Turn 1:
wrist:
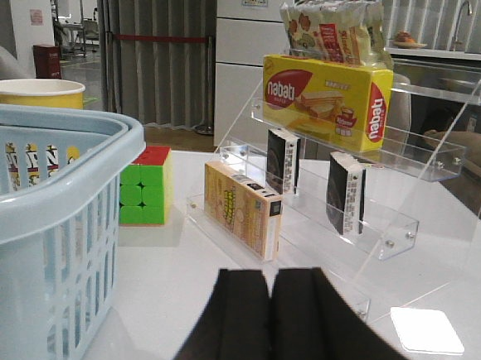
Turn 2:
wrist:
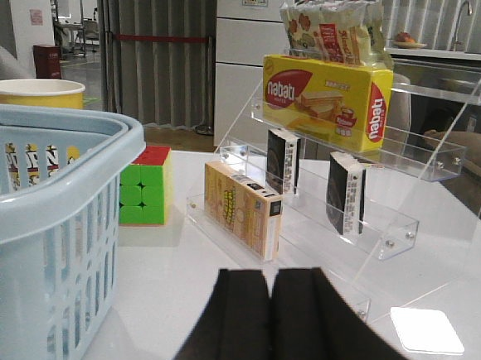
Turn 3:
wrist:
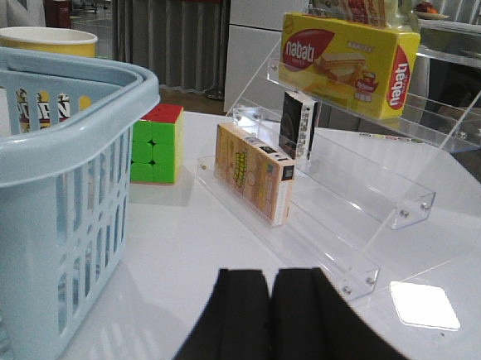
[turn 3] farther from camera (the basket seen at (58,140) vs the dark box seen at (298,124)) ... dark box
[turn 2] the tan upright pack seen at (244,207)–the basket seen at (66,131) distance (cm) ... 21.9
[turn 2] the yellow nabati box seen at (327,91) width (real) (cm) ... 9.1
